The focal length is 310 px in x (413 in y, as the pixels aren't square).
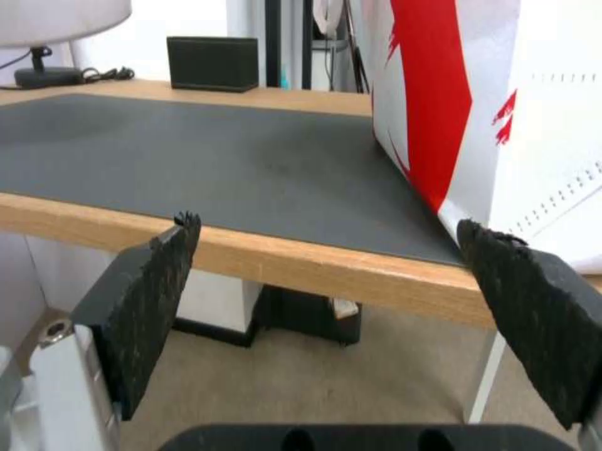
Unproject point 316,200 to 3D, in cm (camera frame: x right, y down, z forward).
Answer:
(1.3, -1.8, 28.0)

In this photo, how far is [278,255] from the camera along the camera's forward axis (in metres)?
0.213

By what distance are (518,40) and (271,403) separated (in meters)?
1.109

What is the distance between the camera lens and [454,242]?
8.80 inches

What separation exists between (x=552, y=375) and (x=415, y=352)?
1335mm

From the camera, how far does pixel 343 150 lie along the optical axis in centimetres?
39.7

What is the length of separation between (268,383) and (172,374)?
37.6cm

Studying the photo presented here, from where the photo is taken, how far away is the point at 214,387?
1.137 metres

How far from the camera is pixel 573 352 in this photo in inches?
2.95

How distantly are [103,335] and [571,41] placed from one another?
22.7cm

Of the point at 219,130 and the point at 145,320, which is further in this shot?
the point at 219,130

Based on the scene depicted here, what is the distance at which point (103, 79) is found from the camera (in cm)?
88.5

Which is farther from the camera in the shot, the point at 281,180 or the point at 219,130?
the point at 219,130

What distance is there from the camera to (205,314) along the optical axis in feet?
4.182

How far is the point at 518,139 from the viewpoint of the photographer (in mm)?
174

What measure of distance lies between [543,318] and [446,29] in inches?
5.76

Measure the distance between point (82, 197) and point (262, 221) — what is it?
0.571 ft

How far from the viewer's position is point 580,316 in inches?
2.90

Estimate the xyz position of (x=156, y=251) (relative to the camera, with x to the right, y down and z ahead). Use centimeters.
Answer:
(-4.8, 0.6, 9.9)

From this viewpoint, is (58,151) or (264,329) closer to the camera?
(58,151)

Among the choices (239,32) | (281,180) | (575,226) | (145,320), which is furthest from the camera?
(239,32)

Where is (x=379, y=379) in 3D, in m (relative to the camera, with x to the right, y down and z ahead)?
(0.296, 0.444, 1.183)

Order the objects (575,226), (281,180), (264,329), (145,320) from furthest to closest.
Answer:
(264,329) > (281,180) > (575,226) > (145,320)
